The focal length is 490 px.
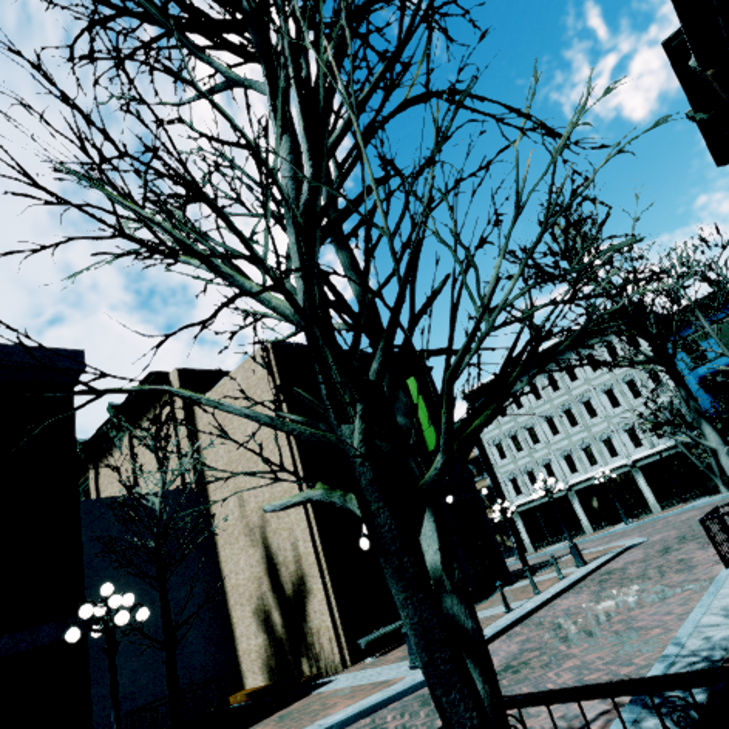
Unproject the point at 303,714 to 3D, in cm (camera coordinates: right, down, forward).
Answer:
(-137, 795, 1184)

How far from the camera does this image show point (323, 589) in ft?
55.3

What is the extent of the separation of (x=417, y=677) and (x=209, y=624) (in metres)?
11.9

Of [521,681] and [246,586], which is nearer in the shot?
[521,681]

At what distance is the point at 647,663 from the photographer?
734cm

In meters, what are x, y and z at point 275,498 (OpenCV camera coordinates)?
(-3.29, 4.96, 18.97)

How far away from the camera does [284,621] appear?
18.1m

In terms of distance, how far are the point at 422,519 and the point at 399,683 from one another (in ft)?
33.0

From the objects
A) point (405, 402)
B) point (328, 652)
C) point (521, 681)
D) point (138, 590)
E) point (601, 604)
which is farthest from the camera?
point (138, 590)

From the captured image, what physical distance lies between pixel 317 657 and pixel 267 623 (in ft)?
9.09

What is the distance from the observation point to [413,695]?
10.4 meters

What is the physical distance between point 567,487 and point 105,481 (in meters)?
30.7

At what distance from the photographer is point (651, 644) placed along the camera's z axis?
8085mm

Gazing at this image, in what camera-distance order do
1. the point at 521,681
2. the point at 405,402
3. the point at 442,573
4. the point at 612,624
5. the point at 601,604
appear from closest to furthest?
the point at 442,573
the point at 405,402
the point at 521,681
the point at 612,624
the point at 601,604

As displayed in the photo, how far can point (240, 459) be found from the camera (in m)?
20.8

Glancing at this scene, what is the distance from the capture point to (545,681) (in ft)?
26.9

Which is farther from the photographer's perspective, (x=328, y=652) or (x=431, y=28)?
(x=328, y=652)

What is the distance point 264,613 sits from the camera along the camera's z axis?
18.9 meters

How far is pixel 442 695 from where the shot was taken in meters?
2.56

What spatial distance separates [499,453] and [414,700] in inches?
1297

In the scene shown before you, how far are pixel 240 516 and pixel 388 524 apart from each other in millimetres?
19175

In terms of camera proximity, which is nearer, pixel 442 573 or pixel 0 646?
pixel 442 573

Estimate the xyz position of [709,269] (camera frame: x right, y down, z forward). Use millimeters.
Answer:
(14029, -3874, 19415)
